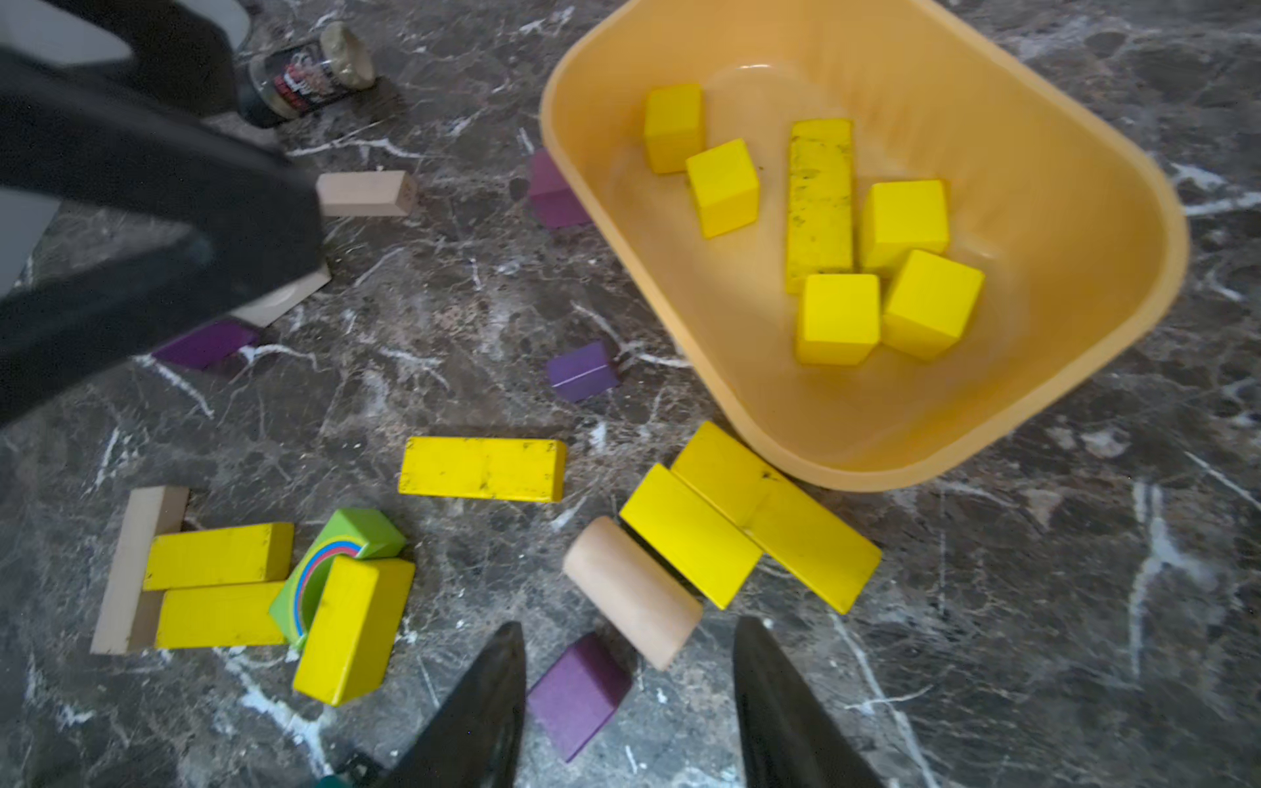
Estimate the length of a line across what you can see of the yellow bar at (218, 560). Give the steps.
Physical span ≈ 3.0 cm
Endpoints: (216, 529), (220, 584)
Span in pixels = √((220 − 216)² + (584 − 529)²) = 55 px
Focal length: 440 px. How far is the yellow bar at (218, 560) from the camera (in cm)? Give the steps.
Depth = focal length × physical span / span in pixels = 440 × 3.0 / 55 = 24.0 cm
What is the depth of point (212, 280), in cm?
6.5
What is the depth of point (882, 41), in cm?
21.0
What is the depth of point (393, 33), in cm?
37.0
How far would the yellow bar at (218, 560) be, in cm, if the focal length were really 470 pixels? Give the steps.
Depth = focal length × physical span / span in pixels = 470 × 3.0 / 55 = 25.6 cm
